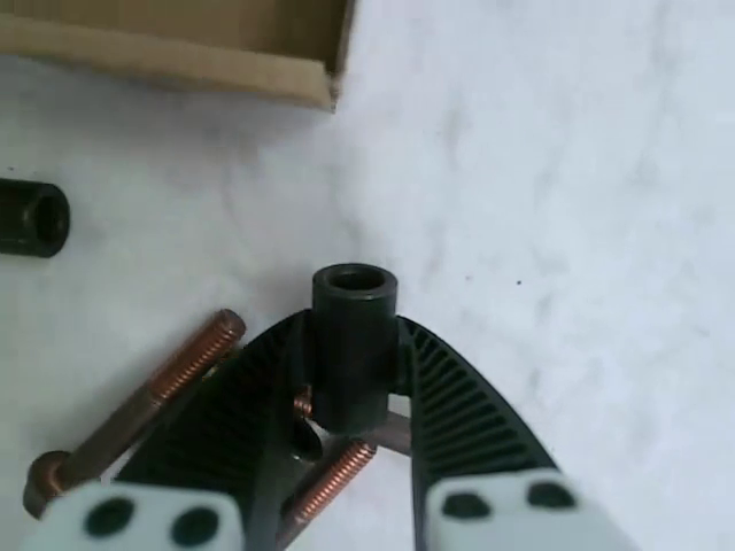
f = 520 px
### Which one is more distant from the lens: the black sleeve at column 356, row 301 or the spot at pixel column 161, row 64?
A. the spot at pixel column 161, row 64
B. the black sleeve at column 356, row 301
B.

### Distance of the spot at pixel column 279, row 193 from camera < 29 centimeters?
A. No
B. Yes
B.

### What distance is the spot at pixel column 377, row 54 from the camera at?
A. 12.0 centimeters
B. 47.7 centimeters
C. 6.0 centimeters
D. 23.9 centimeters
A.

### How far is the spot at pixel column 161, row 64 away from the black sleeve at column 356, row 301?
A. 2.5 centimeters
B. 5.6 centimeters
B.

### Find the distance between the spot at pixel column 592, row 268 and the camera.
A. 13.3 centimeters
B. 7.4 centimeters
A.

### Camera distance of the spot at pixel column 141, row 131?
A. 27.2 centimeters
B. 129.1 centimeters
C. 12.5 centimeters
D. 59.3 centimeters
C.

